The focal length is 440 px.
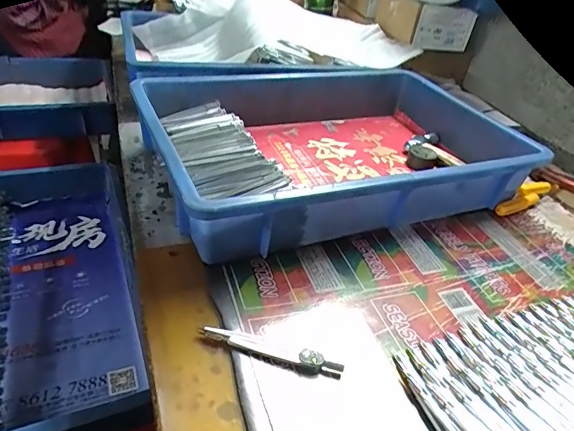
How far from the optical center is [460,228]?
19.38 inches

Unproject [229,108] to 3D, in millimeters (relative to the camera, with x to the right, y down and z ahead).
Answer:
(-76, -141, 574)

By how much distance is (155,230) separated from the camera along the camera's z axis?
43.4 cm

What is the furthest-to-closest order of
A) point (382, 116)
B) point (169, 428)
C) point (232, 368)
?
point (382, 116)
point (232, 368)
point (169, 428)

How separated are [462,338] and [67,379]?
1.324ft

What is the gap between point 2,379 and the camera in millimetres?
455

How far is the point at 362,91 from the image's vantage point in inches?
26.48

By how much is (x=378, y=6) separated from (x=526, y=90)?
30.8 cm

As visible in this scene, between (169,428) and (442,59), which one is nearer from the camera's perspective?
(169,428)

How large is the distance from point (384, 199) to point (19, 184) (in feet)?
1.772

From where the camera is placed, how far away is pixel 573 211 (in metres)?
0.557

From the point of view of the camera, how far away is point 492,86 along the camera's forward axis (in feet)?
2.527

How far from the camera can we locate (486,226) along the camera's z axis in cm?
50.3

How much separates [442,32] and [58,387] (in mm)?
748

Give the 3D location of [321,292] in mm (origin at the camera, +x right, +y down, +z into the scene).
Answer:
(31, 69, 391)

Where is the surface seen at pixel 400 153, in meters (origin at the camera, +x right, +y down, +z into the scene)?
(0.161, -0.087, 0.617)

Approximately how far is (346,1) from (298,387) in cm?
86.1

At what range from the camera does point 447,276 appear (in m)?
0.428

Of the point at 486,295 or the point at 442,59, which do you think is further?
the point at 442,59

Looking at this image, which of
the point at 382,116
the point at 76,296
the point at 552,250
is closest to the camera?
the point at 552,250

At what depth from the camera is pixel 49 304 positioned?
540mm

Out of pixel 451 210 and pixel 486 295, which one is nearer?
pixel 486 295

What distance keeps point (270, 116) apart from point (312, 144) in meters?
0.074
